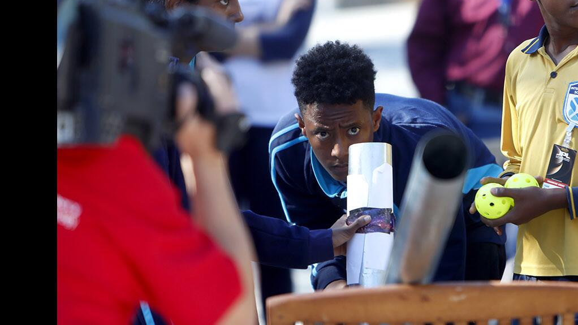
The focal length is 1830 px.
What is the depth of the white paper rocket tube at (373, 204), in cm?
453.5
